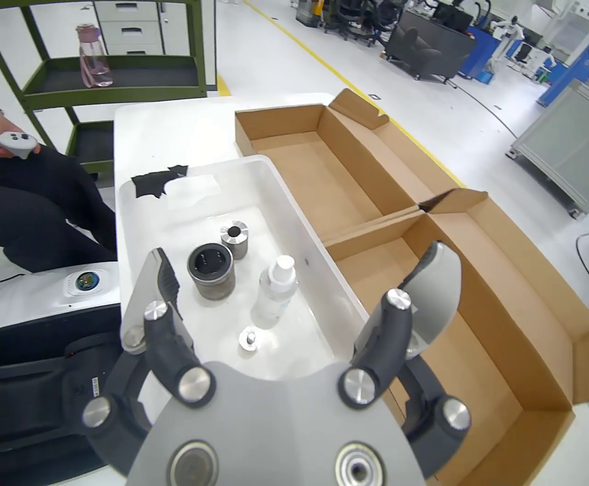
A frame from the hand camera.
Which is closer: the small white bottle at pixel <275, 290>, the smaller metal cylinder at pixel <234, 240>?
The small white bottle.
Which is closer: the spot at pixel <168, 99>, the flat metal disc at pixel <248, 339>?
The flat metal disc at pixel <248, 339>.
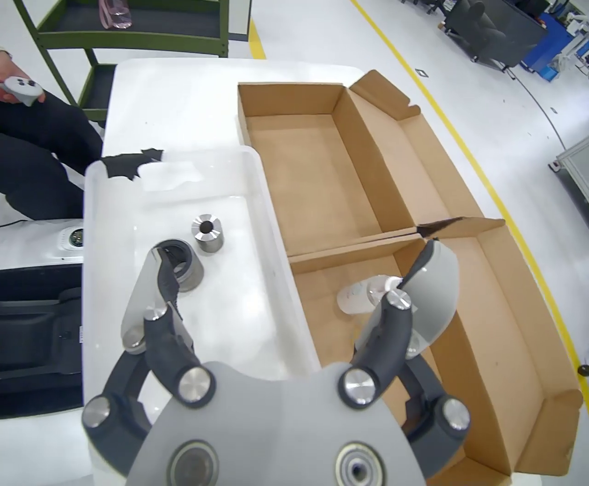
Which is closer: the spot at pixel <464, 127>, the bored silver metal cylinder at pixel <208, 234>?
The bored silver metal cylinder at pixel <208, 234>.
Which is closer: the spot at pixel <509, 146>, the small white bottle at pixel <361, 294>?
The small white bottle at pixel <361, 294>.
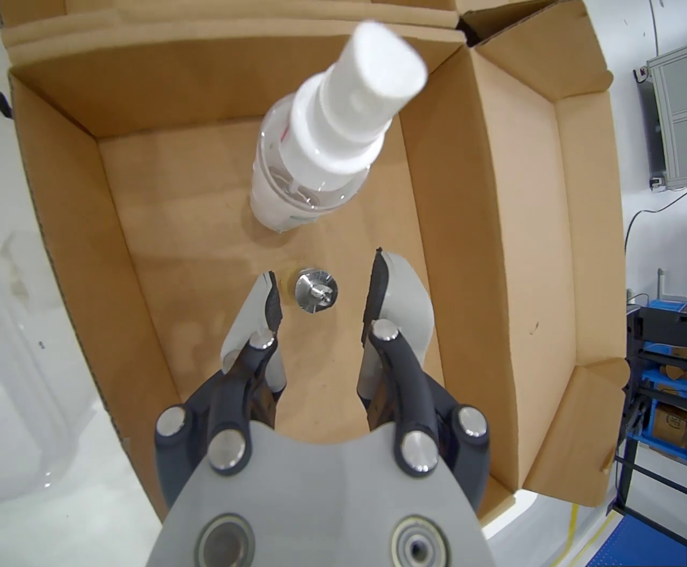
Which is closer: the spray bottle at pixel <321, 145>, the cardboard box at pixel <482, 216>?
The spray bottle.
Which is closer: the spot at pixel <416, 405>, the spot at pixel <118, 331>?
The spot at pixel <416, 405>.
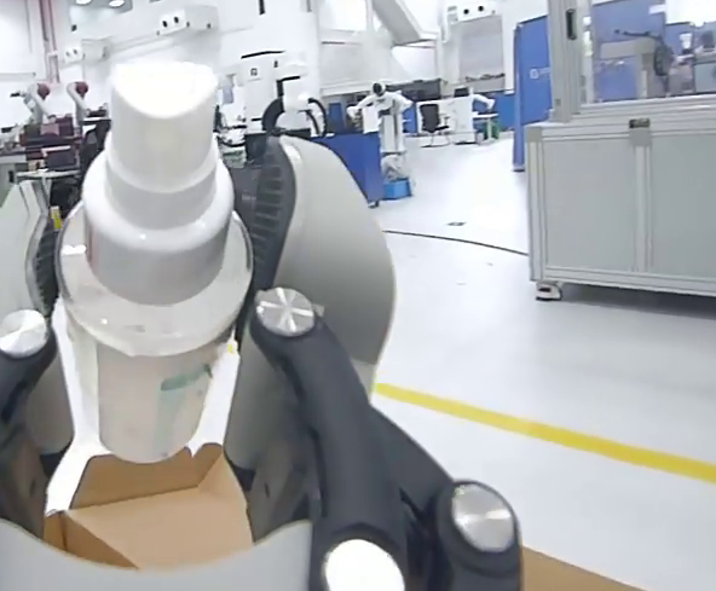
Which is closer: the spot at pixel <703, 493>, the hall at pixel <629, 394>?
The spot at pixel <703, 493>.
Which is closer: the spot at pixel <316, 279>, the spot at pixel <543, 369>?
The spot at pixel <316, 279>.
